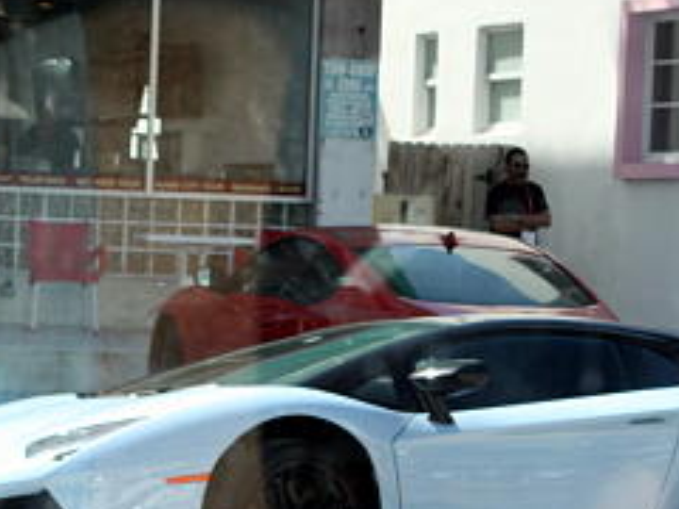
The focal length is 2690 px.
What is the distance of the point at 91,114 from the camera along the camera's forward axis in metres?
20.9

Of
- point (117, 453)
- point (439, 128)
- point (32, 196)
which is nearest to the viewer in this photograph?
point (117, 453)

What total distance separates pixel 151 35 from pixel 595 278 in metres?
4.75

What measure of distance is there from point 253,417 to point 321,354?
75 centimetres

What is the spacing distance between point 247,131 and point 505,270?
582 centimetres

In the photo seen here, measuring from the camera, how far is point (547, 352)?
1021 cm

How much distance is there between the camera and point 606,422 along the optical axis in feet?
32.5

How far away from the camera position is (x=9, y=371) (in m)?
17.7

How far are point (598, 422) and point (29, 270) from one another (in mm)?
10843

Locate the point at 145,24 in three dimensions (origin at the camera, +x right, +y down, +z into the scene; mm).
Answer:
(-1503, -1787, 20828)

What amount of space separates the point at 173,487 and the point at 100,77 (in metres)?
11.9

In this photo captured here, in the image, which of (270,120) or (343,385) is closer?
(343,385)

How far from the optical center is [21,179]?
67.9ft

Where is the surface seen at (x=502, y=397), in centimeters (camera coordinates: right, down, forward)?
(61, 53, 1002)

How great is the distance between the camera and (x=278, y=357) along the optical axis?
33.8 feet

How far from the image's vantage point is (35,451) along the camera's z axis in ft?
30.9

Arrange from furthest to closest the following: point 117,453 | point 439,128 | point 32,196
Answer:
point 439,128, point 32,196, point 117,453

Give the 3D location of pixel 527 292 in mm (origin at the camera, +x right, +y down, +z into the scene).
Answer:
(1069, 217, 15291)

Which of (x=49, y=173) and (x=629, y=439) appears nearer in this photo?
(x=629, y=439)

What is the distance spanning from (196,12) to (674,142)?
14.4 feet

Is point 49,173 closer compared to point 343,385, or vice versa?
point 343,385

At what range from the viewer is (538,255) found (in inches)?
627

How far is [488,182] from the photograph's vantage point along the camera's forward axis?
2436 cm
